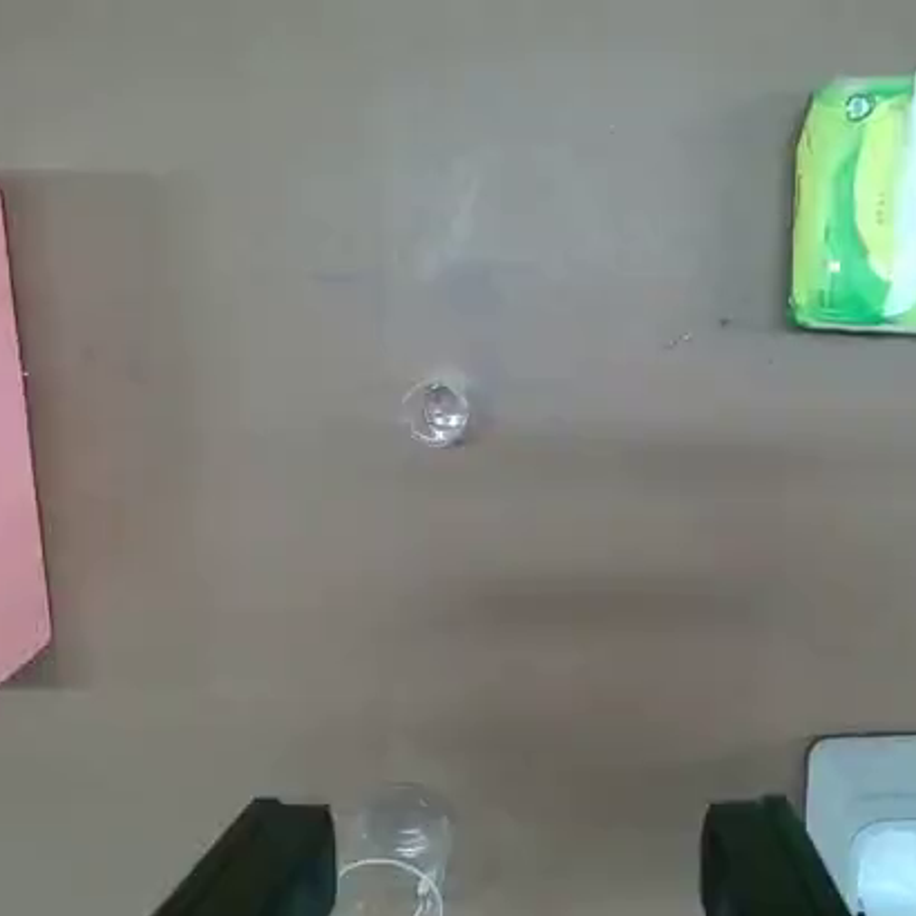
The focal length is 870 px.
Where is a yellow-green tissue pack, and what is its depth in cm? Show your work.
Position in the image: (892, 155)
Opposite edges: (866, 329), (906, 76)
Apparent size = sqrt((906 - 866)**2 + (329 - 76)**2) = 256 px
Real size ~ 13.0 cm
Distance = focal length * real size / apparent size = 870 * 13.0 / 256 = 44.2 cm
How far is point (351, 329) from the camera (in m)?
0.54
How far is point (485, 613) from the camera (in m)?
0.59
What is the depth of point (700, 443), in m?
0.56
